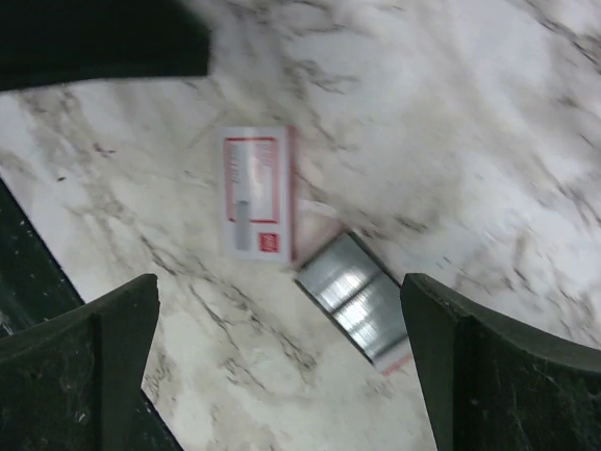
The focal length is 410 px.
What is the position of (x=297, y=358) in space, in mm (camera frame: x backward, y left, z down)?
(-233, 2, 76)

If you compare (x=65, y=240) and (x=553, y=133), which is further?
(x=65, y=240)

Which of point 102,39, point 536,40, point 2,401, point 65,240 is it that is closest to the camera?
point 2,401

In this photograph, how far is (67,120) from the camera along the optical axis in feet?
0.787

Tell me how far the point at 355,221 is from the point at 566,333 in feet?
0.372

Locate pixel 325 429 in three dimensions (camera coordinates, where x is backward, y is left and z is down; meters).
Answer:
(-0.238, -0.015, 0.120)

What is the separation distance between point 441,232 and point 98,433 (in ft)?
0.530

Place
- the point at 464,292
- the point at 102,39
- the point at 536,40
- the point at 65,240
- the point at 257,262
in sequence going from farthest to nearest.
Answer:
the point at 65,240 > the point at 257,262 > the point at 464,292 > the point at 536,40 > the point at 102,39

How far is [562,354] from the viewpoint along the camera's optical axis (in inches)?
2.87

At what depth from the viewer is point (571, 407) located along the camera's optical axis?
60 mm

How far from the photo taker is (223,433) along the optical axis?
25.8 centimetres

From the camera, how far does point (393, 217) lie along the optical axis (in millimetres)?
203

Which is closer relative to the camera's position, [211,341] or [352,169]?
[352,169]

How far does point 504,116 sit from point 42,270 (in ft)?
0.941

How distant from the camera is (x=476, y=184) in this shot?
0.191 metres

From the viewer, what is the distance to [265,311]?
232 mm

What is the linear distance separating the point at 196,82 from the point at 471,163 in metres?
0.143

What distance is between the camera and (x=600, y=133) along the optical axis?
0.174 metres

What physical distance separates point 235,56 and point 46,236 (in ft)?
0.557

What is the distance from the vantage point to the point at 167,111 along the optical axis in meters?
0.223

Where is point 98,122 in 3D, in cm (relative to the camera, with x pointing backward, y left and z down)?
(-23.5, 11.6, -5.9)

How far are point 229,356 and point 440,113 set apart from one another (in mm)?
177
